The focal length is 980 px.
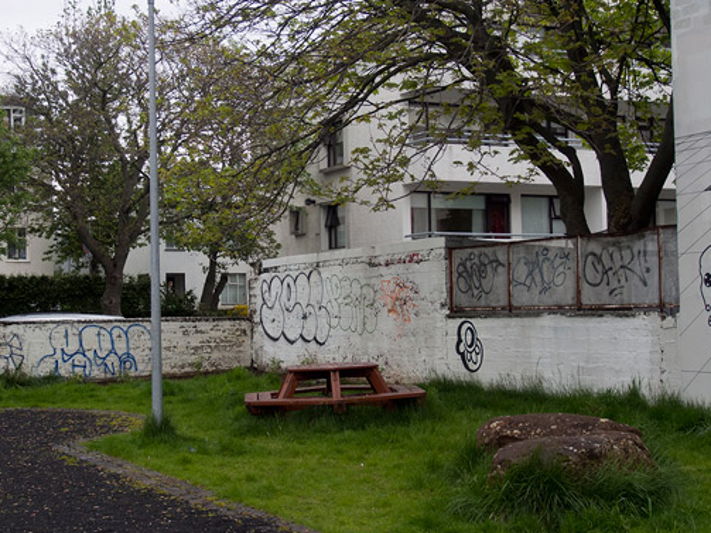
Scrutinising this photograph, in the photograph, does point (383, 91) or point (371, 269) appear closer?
point (371, 269)

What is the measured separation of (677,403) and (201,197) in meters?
7.07

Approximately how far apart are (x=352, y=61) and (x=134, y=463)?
6.19m

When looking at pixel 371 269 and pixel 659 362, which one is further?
pixel 371 269

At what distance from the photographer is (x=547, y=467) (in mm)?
6828

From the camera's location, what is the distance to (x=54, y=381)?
19.3 metres

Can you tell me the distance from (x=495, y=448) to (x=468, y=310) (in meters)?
7.26

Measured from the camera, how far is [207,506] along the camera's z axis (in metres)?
7.77

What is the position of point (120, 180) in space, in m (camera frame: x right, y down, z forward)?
(-7.96, -2.93, 32.92)

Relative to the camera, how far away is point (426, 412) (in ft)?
39.2

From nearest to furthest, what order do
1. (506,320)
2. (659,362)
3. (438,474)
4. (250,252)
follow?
(438,474), (659,362), (506,320), (250,252)

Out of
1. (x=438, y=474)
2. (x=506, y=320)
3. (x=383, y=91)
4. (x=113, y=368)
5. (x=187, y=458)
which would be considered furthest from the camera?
(x=383, y=91)

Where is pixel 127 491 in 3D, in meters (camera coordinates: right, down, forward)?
(-1.98, 1.96, 8.46)

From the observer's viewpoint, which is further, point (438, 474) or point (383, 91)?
point (383, 91)

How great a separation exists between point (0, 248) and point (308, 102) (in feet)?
72.9

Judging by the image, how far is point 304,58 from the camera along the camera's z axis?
13484 millimetres

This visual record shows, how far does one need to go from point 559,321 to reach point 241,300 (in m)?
37.4

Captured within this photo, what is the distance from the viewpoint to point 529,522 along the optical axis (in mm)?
6628

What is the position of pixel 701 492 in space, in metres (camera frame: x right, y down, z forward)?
(2.60, 1.70, 7.58)

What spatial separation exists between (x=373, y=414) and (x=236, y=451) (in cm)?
206

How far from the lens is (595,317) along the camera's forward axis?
12778mm

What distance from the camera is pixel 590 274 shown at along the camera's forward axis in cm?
1299

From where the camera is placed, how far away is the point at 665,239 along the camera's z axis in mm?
11856
